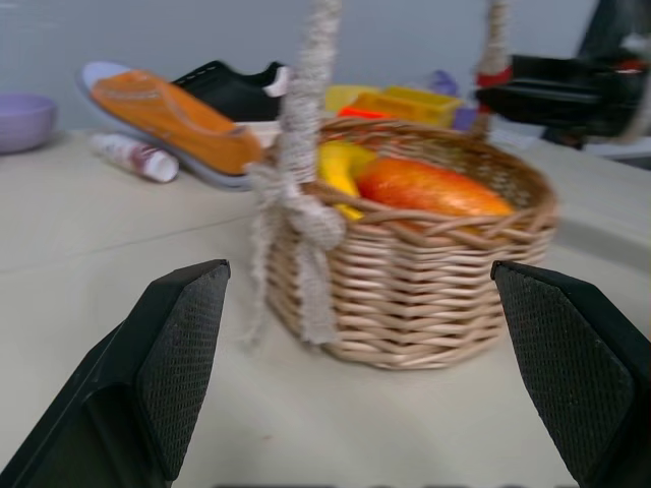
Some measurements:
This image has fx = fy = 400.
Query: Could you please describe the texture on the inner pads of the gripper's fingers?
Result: A fine, mesh-like texture.
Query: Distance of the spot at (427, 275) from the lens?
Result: around 8.0 inches
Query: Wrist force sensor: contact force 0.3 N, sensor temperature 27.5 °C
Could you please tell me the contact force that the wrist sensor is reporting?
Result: The wrist sensor is reporting a contact force of 0.3 N.
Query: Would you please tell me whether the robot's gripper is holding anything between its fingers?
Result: No, it isn't.
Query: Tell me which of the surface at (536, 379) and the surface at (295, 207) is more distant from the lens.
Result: the surface at (295, 207)
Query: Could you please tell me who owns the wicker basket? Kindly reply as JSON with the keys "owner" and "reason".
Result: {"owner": null, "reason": "I'm sorry, but the photo can't show who owns the basket."}
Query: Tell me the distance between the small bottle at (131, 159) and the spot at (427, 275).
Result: around 15.3 inches
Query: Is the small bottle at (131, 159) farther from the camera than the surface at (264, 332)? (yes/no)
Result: yes
